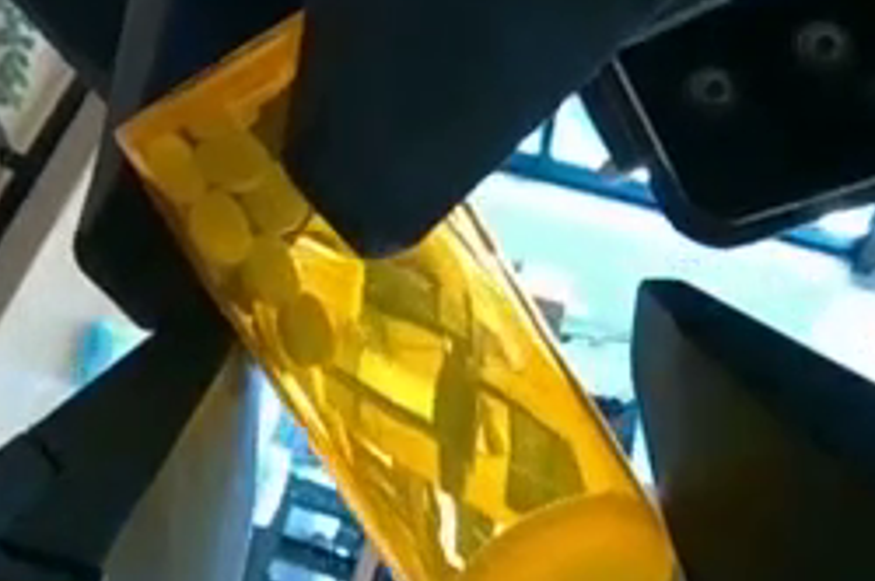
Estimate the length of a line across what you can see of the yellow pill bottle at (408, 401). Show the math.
Physical span ≈ 2.3 cm
Edge pixels: (320, 454), (539, 323)
Span in the image = √((539 - 320)² + (454 - 323)²) = 255 px
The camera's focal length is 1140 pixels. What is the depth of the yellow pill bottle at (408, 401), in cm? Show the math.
Distance = focal length × physical span / span in the image = 1140 × 2.3 / 255 = 10.3 cm
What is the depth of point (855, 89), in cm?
15.1
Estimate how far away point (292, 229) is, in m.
0.099
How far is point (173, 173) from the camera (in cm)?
9.9
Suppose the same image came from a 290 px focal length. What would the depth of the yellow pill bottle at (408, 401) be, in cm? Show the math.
Distance = focal length × physical span / span in the image = 290 × 2.3 / 255 = 2.6 cm
